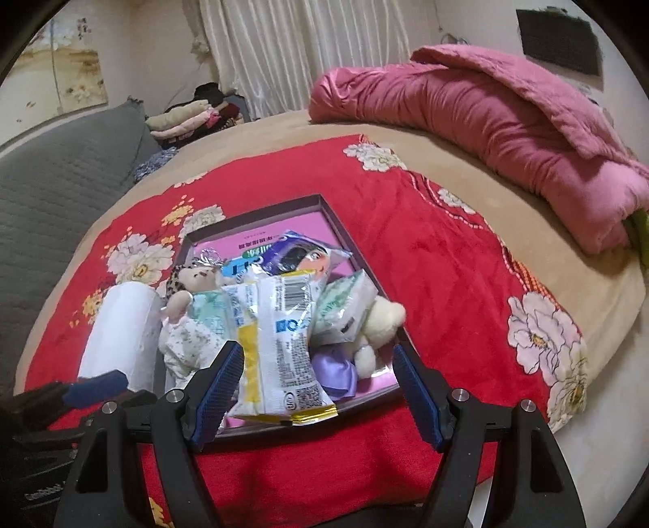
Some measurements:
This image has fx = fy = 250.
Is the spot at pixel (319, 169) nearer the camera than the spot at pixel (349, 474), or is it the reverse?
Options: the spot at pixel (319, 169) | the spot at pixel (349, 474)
the spot at pixel (349, 474)
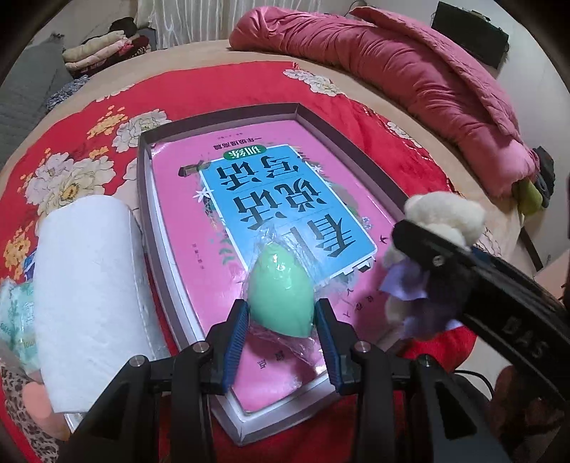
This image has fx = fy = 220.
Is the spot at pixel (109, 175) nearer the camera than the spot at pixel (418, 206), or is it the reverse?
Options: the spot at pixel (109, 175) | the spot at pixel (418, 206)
the spot at pixel (418, 206)
